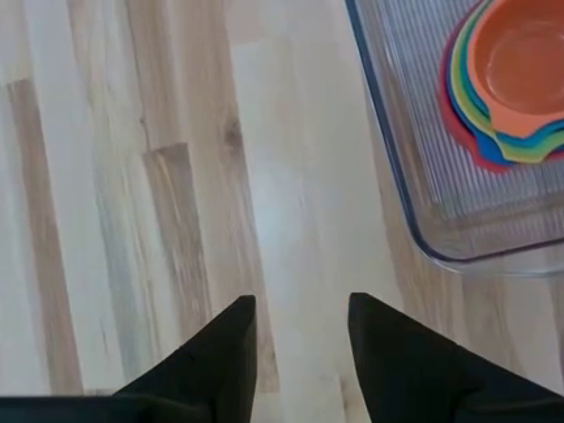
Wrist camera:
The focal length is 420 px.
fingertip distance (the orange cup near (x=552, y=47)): 17.4 centimeters.
